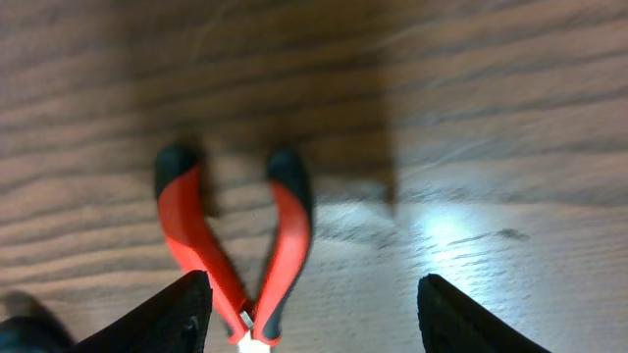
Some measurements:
If you measured from the camera, would the point at <240, 152> or the point at <111, 263> be closer?
[A] the point at <240, 152>
[B] the point at <111, 263>
[A] the point at <240, 152>

